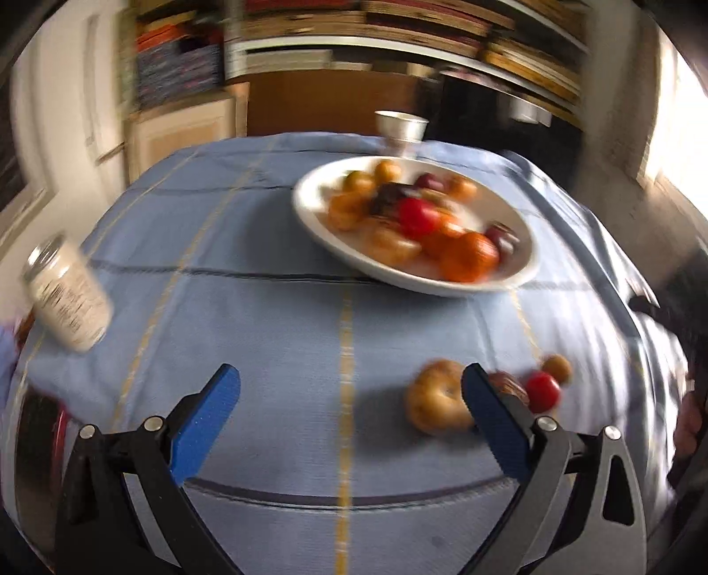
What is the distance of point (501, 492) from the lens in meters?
0.112

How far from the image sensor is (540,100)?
2.999ft

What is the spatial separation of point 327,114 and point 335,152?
0.805m

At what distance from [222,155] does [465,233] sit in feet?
1.496

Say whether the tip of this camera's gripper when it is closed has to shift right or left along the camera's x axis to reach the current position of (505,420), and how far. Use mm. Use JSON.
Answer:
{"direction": "right", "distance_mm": 50}

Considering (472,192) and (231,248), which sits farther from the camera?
(472,192)

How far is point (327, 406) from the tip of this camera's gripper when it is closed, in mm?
43

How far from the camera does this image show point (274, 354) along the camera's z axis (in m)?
0.174

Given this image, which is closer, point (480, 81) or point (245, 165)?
point (245, 165)

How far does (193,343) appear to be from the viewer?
6.79 inches

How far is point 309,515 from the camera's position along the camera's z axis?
10.6 cm

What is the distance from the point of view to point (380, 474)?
0.411 feet

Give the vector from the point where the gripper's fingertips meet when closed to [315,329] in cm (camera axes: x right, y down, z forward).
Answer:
(-2.4, -0.8, 5.9)

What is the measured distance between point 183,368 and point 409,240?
194 millimetres

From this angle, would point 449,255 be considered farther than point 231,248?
No

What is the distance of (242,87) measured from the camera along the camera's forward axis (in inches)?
34.60

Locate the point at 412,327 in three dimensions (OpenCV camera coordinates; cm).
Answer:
(4.6, 2.6, 19.7)

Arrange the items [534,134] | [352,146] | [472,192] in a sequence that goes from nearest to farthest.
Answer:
[472,192] → [352,146] → [534,134]

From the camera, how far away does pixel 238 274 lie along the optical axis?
0.221m

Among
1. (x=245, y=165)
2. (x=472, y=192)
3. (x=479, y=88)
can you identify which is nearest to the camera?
(x=472, y=192)

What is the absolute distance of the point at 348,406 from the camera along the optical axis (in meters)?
0.154

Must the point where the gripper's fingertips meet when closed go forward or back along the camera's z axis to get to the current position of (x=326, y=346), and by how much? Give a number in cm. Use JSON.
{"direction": "forward", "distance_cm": 5.1}

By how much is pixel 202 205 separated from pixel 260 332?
0.724 feet

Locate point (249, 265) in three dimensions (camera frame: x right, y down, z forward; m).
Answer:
(-0.089, -0.024, 0.230)

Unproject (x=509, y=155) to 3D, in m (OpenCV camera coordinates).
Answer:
(0.423, -0.362, 0.570)

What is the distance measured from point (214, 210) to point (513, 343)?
0.343 meters

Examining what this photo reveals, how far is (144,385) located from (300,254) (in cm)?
17.3
